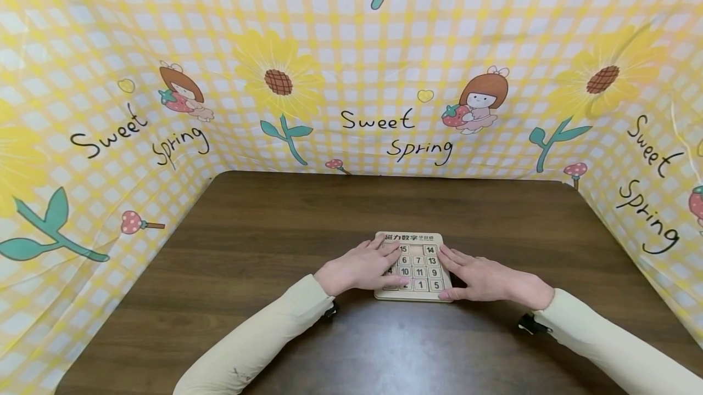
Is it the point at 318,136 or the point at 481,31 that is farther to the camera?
the point at 318,136

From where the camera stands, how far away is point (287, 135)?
0.658 meters

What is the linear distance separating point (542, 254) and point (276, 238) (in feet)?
1.891

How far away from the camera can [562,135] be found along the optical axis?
618 millimetres

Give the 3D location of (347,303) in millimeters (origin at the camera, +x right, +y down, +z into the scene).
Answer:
(-28, 218, 496)

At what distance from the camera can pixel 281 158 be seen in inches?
28.49

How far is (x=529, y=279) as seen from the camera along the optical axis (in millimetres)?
407

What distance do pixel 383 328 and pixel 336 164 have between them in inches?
17.85

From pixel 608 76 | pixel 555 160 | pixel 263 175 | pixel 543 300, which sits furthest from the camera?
pixel 263 175

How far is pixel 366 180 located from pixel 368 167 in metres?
0.062

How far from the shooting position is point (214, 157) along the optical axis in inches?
30.33

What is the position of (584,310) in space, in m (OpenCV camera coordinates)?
(0.303, 0.170, 0.366)

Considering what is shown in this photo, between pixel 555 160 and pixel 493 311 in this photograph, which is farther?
pixel 555 160

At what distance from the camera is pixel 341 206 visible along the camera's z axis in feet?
2.237

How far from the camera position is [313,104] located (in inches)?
22.09

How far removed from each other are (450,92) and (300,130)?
34.1 centimetres

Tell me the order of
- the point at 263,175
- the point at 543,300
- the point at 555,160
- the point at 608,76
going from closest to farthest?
the point at 543,300, the point at 608,76, the point at 555,160, the point at 263,175

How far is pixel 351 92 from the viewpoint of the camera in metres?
0.529

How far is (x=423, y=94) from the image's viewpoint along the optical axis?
0.533m

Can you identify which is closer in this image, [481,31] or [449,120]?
[481,31]

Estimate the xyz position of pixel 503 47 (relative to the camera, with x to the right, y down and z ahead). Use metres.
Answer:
(0.248, -0.294, 0.472)

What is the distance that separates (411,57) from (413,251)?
1.359 feet

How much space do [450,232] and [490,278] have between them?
0.187 meters
